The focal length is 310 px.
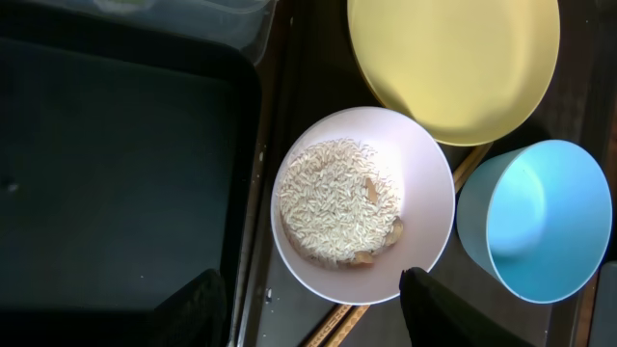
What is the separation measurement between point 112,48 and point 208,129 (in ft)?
0.237

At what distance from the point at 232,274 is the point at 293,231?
48 mm

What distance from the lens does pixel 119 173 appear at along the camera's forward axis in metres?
0.196

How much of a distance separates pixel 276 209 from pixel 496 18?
0.809ft

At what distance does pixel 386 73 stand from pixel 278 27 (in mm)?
86

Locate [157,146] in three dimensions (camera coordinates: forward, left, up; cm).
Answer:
(20.1, 9.9, 1.8)

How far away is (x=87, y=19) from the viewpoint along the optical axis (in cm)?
16.0

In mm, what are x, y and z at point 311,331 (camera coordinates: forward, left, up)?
(232, -1, -116)

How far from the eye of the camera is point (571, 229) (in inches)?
10.16

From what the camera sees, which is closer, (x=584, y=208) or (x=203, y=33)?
(x=203, y=33)

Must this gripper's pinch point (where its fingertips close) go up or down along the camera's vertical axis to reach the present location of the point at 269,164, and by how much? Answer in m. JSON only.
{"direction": "up", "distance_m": 0.041}

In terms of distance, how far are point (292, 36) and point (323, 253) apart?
15.2 centimetres

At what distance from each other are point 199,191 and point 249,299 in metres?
0.083

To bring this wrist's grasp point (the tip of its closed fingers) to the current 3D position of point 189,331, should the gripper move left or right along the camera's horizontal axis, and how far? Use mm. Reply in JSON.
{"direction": "left", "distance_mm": 27}

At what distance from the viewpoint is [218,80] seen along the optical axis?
20.8 cm

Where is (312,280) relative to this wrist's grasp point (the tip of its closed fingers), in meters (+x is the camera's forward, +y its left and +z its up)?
(0.094, -0.002, -0.030)

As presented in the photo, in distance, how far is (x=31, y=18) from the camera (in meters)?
0.163

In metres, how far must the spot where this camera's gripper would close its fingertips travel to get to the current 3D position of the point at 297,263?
0.097

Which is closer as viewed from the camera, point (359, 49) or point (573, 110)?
point (359, 49)

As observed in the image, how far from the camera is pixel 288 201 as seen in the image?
0.674 feet

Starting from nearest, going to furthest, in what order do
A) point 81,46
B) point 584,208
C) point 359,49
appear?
point 81,46, point 359,49, point 584,208

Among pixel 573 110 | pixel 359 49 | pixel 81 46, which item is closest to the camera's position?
pixel 81 46

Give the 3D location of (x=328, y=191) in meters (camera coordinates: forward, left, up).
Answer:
(0.215, -0.012, -0.012)

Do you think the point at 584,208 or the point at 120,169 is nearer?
the point at 120,169

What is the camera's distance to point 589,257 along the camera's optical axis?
0.242 meters

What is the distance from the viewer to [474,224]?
0.741ft

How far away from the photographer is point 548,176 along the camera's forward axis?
10.38 inches
